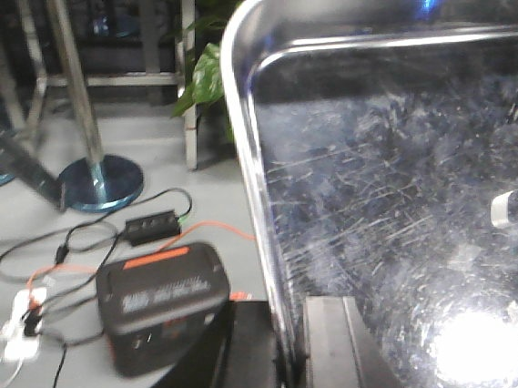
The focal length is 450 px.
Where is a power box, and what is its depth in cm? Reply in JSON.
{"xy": [163, 305], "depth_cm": 118.0}
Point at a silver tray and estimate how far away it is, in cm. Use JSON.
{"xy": [410, 182], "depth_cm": 18.4}
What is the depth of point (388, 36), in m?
0.19
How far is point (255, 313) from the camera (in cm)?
10.9
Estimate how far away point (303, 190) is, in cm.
16.6
